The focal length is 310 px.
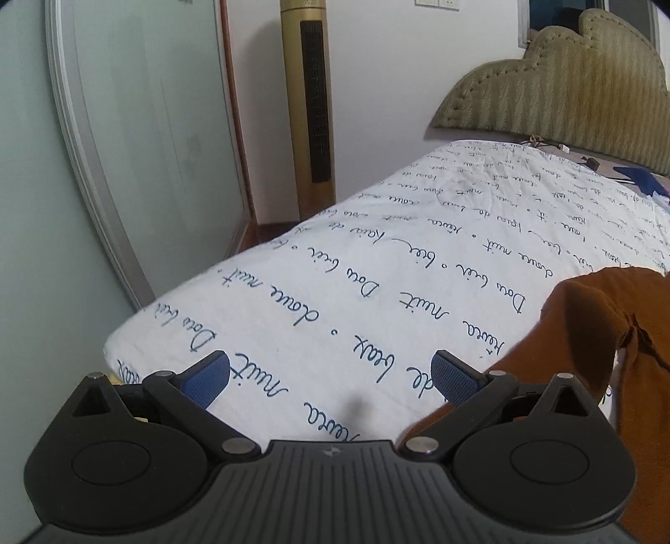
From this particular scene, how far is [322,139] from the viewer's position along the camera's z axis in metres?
0.838

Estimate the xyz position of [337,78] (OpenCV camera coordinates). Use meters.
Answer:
(0.024, -0.673, 0.906)

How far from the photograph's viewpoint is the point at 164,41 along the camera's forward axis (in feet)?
1.475

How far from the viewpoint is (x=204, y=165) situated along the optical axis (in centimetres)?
74.5

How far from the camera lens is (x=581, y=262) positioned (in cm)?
29.9

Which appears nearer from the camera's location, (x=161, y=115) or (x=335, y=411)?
(x=335, y=411)

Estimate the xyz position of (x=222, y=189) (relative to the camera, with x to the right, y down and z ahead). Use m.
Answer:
(-0.326, -0.268, 0.887)

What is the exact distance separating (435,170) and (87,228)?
22.60 inches

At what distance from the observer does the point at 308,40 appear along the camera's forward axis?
0.654 m

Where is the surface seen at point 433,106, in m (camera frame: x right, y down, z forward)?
(0.371, -0.618, 0.970)

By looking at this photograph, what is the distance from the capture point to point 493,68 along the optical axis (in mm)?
835

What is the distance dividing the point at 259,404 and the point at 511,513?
168mm

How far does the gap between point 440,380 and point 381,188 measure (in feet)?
1.245

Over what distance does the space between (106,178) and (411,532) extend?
49.7 centimetres

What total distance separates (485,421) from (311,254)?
0.234m

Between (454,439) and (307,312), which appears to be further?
(307,312)

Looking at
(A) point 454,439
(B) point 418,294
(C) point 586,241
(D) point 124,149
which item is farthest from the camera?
(D) point 124,149

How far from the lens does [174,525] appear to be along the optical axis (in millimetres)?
35

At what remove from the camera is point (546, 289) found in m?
0.264

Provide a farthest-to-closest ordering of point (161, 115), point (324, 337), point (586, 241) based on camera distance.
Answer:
point (161, 115), point (586, 241), point (324, 337)

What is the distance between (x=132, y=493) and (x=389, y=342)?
0.201 m

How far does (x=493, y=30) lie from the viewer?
2.505ft

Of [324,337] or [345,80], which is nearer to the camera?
[324,337]
